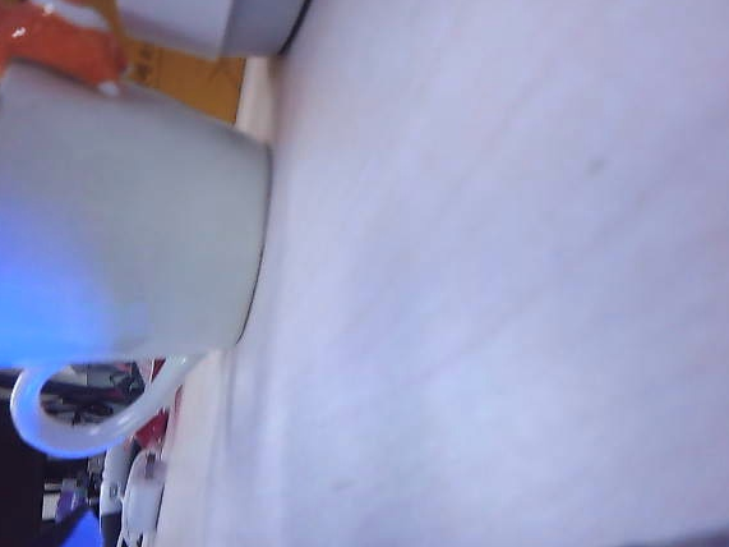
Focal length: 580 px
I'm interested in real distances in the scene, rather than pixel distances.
spatial distance the spot at x=175, y=542 to the spot at x=226, y=234 - 22.3 cm
lens-to-spot at x=158, y=42 distance - 17.9 cm
the spot at x=307, y=205 camera distance - 13.1 cm
dist the spot at x=553, y=511 to the spot at x=226, y=416 - 18.0 cm
measured depth of the spot at x=175, y=542 - 31.8 cm
Euclidean the spot at x=307, y=205–the spot at x=322, y=488 - 6.4 cm
sensor-to-spot at x=226, y=234 distance - 17.5 cm
